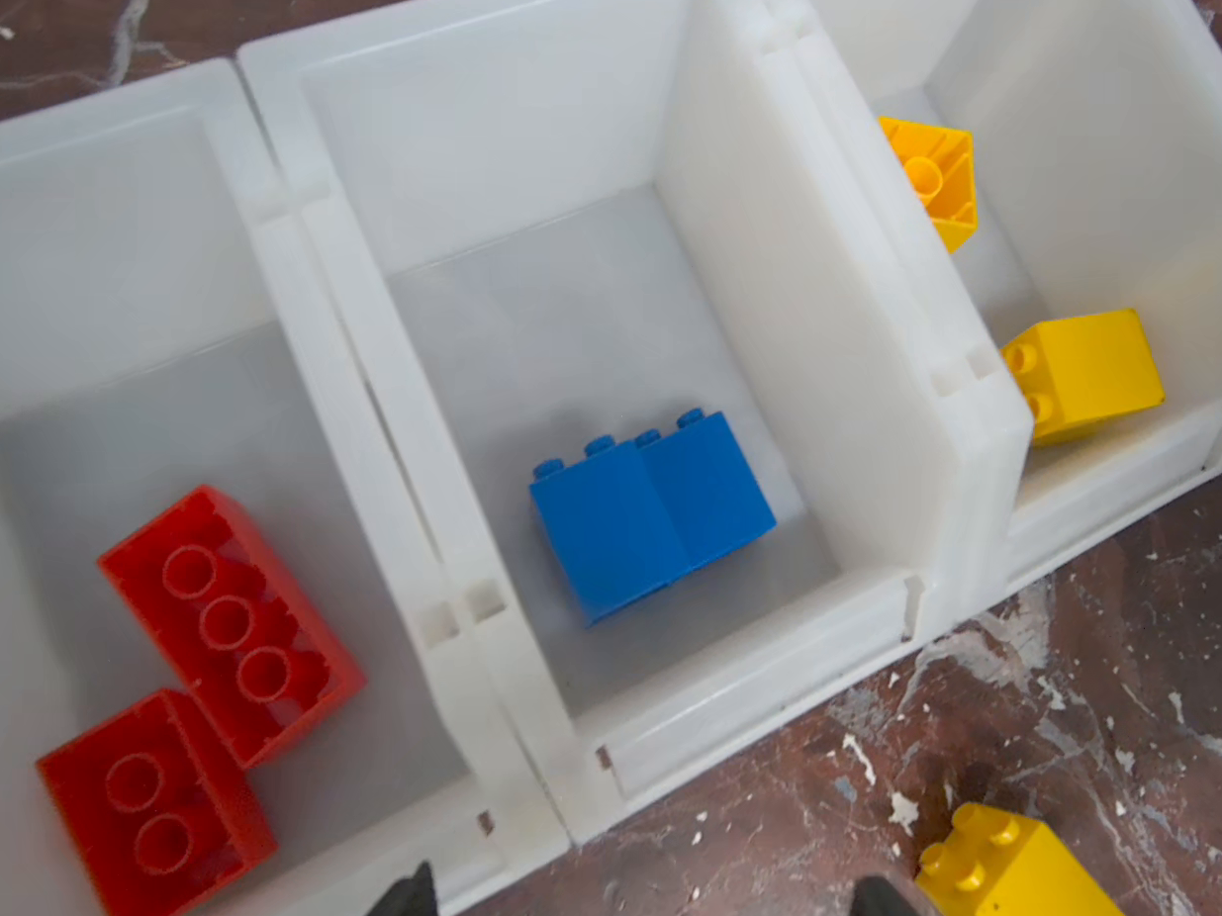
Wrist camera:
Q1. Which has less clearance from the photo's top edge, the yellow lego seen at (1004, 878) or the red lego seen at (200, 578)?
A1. The red lego

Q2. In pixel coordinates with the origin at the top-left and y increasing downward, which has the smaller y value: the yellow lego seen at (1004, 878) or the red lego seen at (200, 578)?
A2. The red lego

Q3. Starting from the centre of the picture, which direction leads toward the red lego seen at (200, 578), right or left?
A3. Left

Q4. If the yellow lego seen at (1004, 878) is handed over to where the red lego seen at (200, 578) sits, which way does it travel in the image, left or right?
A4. Left

